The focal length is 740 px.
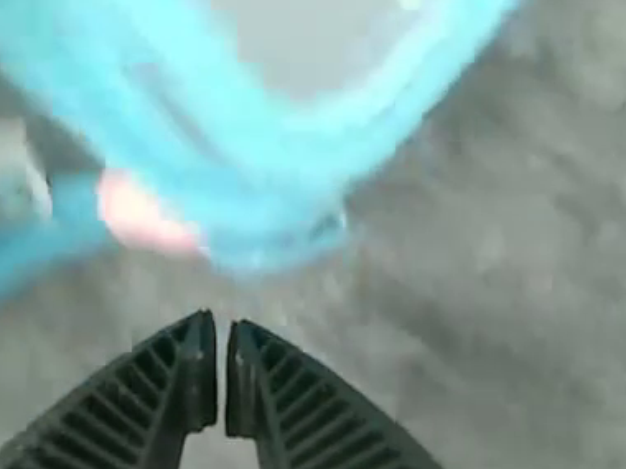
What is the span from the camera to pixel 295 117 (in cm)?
18.2

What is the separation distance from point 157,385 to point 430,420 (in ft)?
0.298

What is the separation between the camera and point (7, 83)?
17.7 cm

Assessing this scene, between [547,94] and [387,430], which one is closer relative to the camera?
[387,430]

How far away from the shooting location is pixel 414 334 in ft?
0.614

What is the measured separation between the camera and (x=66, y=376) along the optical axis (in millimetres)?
178

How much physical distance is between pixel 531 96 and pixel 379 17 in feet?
0.142

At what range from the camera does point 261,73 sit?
0.599ft

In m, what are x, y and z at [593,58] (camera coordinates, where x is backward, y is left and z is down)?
(-0.192, -0.071, -0.045)

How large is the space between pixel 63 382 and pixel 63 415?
8.0 centimetres

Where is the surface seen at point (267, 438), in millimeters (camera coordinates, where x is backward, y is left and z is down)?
(-108, 7, 29)

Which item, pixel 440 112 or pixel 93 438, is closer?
pixel 93 438

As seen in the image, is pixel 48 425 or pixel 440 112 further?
pixel 440 112

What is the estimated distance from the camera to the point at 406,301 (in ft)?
0.613

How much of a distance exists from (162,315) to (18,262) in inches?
1.45

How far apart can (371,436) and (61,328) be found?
0.102 meters

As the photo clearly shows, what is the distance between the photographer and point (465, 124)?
189 mm

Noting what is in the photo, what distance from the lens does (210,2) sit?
181mm

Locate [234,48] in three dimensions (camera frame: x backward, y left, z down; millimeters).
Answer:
(-182, 19, -46)

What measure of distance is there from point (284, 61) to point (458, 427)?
0.101 meters

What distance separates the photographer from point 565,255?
0.191 meters
